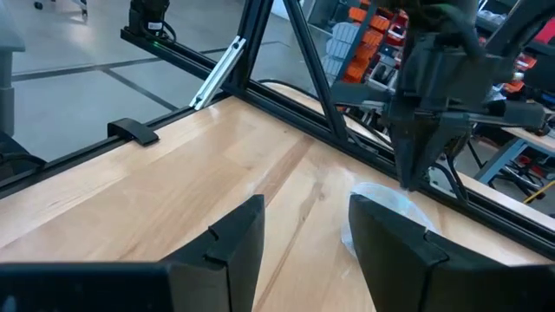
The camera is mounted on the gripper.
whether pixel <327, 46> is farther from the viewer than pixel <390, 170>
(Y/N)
Y
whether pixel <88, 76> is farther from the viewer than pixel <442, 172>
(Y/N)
Y
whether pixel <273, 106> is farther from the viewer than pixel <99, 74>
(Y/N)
N
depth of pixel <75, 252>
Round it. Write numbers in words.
eight inches
